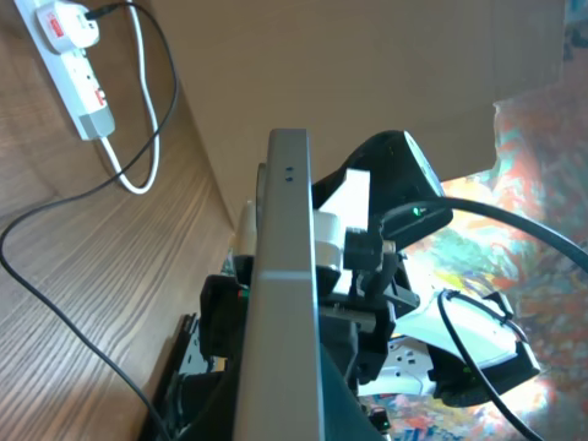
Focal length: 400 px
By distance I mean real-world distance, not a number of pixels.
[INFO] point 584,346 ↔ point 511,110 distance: 212.7 cm
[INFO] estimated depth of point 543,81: 83.1 cm
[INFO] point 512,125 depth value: 248.5 cm
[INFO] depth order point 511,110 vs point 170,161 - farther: point 511,110
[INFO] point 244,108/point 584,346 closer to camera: point 244,108
